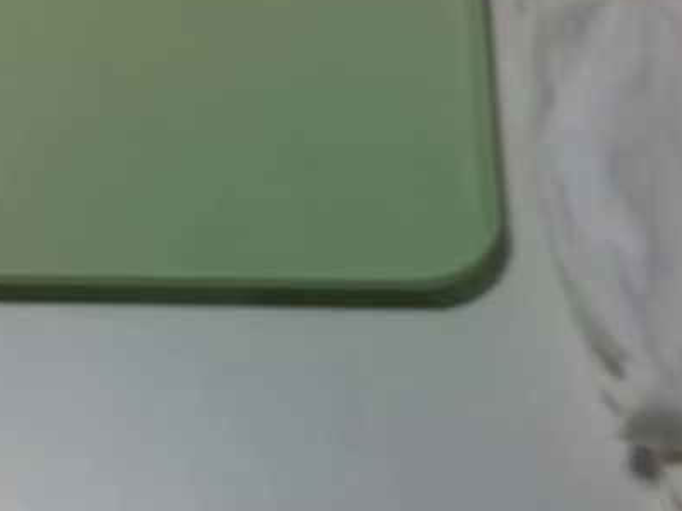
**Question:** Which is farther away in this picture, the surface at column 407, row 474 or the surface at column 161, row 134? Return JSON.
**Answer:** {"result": "surface at column 161, row 134"}

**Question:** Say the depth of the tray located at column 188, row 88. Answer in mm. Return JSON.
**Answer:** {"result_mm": 441}

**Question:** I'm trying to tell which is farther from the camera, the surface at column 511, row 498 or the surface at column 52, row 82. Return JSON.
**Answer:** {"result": "surface at column 52, row 82"}

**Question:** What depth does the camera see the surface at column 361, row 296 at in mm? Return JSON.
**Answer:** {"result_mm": 387}

